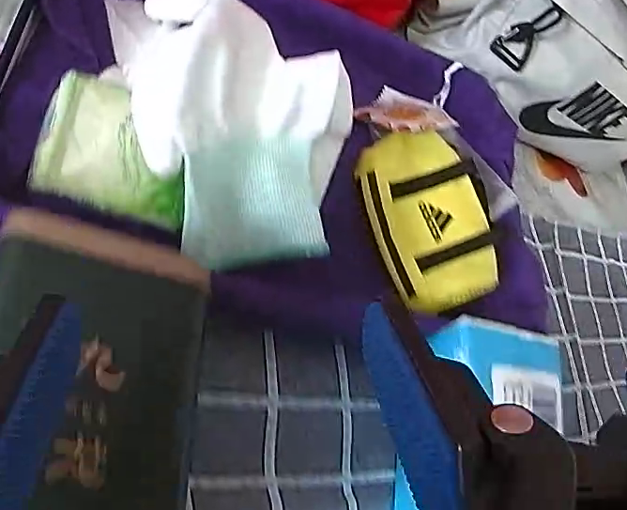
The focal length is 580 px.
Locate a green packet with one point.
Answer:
[91, 137]

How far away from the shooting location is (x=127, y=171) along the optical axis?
233mm

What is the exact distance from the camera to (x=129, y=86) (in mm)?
242

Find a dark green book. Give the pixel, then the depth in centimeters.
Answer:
(91,409), 16.8 centimeters

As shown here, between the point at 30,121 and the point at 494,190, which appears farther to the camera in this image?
the point at 494,190

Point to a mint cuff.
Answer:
[254, 204]

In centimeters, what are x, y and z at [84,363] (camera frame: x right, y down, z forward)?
(-7.1, 3.6, 17.2)

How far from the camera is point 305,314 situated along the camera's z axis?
265mm

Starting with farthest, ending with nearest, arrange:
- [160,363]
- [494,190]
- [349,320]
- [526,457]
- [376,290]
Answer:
[494,190] → [376,290] → [349,320] → [160,363] → [526,457]

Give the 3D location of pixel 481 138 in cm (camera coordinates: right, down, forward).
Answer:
(12.6, -8.2, 41.1)

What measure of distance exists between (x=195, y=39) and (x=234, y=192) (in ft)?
0.231

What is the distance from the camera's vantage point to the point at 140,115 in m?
0.234

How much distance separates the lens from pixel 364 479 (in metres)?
0.287

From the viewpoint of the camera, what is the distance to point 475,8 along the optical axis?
0.397 meters

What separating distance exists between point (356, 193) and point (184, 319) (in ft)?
0.576

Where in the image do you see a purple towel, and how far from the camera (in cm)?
(375,60), 38.9 cm

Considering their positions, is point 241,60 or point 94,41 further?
point 94,41

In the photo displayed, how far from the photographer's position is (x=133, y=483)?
0.547 ft

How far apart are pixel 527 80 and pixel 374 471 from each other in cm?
31.4

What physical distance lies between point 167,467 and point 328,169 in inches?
6.92

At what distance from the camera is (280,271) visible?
0.296m
